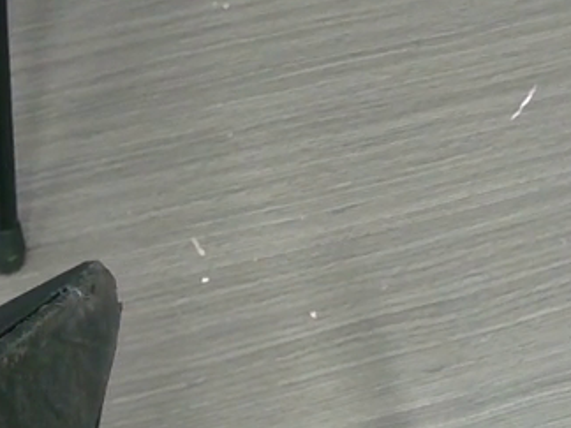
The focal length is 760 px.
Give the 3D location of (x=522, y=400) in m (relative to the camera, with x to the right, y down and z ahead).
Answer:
(0.109, 0.086, 0.341)

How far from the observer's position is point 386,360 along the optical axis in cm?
35.5

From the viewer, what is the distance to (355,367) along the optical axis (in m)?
0.355

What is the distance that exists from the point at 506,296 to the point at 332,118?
0.130 m

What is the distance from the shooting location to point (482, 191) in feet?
1.249

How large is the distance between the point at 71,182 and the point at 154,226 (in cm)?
5.2

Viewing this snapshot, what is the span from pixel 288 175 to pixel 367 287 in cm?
7.3

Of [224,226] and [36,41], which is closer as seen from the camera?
[224,226]

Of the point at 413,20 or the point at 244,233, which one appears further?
the point at 413,20

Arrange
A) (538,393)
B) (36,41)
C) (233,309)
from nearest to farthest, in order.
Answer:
(538,393)
(233,309)
(36,41)

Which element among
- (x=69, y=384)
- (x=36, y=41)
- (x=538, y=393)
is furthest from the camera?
(x=36, y=41)

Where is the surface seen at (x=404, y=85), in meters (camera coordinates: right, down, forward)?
(0.065, -0.070, 0.408)

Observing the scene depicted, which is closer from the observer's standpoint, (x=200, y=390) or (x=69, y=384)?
(x=69, y=384)

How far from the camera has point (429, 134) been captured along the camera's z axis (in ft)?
1.298

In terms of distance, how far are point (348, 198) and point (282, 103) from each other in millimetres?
66

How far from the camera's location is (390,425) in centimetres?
34.3

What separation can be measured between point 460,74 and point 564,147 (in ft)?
0.224

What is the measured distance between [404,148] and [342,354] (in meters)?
0.112

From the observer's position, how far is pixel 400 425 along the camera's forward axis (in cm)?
34.3

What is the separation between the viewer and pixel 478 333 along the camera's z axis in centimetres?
35.4

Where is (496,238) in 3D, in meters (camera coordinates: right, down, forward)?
(0.105, 0.012, 0.371)

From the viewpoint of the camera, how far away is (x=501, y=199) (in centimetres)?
37.8

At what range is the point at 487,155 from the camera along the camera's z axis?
0.388 m
